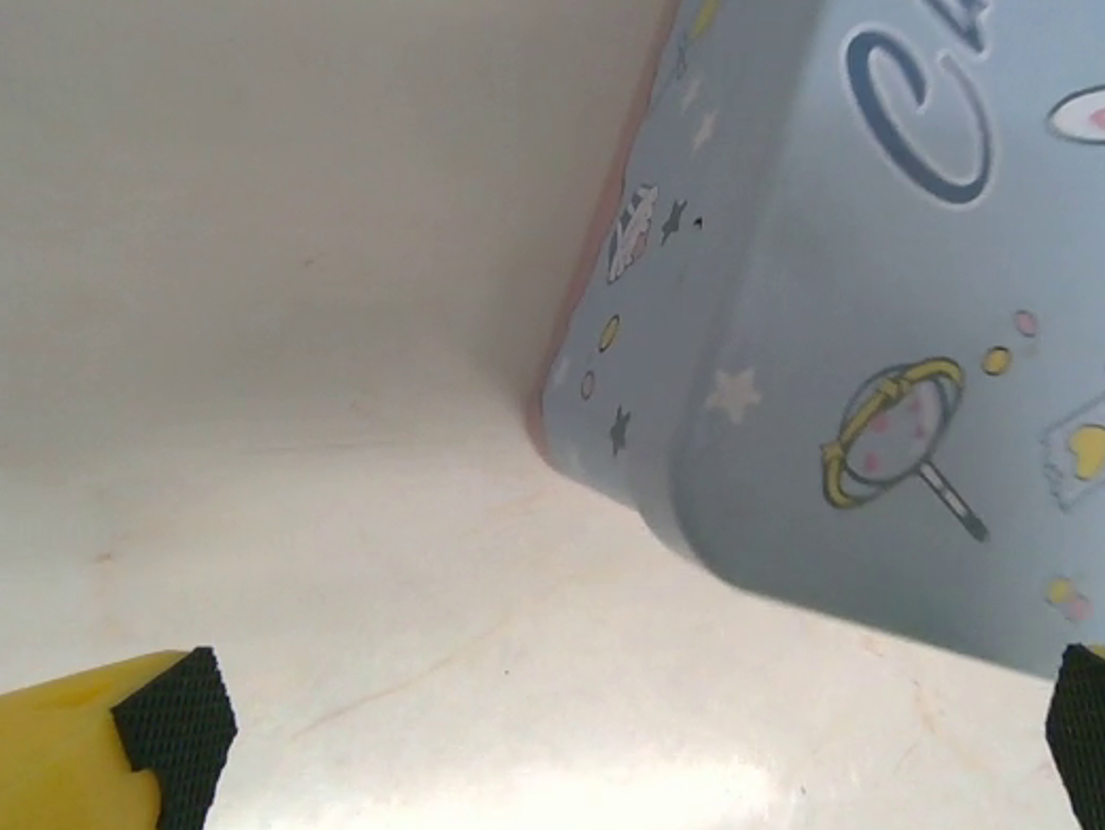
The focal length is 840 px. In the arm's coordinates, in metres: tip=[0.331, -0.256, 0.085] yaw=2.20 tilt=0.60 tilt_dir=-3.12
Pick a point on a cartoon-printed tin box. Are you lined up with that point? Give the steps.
Cartoon-printed tin box: pixel (927, 338)
Spot straight below the gripper: (508, 569)
Gap right in the image ~ 0.033 m
Gap up in the image ~ 0.039 m
Image right, in the arm's axes = (cos(yaw), sin(yaw)) = (cos(2.20), sin(2.20)) = (-0.589, 0.808)
Image up, in the arm's axes = (-sin(yaw), cos(yaw)) = (-0.808, -0.589)
Move = gap right * image right + gap up * image up = 0.033 * (-0.589, 0.808) + 0.039 * (-0.808, -0.589) = (-0.051, 0.004) m
Goal = tip + move = (0.331, -0.256) + (-0.051, 0.004) = (0.280, -0.252) m
Length of the move = sqrt((-0.051)**2 + 0.004**2) = 0.051 m
Lined up (within 0.02 m)? 0.051 >= 0.02, so no
